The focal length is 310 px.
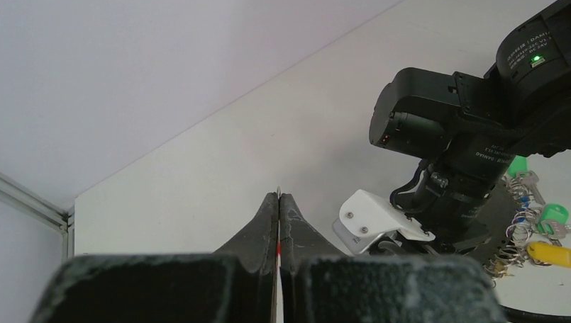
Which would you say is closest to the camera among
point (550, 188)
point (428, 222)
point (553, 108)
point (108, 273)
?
point (108, 273)

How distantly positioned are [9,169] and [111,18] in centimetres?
35.3

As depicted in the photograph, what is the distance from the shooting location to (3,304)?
466 mm

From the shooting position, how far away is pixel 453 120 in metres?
0.221

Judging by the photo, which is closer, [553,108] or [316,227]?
[553,108]

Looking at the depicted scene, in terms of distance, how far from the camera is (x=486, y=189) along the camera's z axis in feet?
0.826

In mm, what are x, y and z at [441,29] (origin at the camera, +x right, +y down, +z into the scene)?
(341, -289, 668)

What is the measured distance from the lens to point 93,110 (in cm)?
58.7

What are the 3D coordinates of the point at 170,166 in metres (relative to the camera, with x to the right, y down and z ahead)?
(-0.243, 0.012, 0.644)

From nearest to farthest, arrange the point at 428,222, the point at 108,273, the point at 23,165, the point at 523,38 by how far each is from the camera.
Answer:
the point at 108,273 < the point at 523,38 < the point at 428,222 < the point at 23,165

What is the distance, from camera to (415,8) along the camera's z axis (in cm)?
74.7

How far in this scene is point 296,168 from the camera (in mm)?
541

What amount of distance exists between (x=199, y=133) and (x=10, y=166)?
0.357 meters

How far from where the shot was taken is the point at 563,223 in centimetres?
36.2

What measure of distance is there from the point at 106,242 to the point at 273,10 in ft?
1.860

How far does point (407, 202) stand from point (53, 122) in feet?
2.048

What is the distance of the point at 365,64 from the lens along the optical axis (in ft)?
2.191

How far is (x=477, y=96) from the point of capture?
0.225 metres

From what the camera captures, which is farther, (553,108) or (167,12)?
(167,12)

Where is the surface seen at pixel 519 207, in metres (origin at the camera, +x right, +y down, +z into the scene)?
(0.298, 0.059, 0.386)

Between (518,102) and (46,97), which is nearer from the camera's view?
(518,102)

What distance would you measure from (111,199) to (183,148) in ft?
0.597

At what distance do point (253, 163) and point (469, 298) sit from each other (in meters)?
0.553
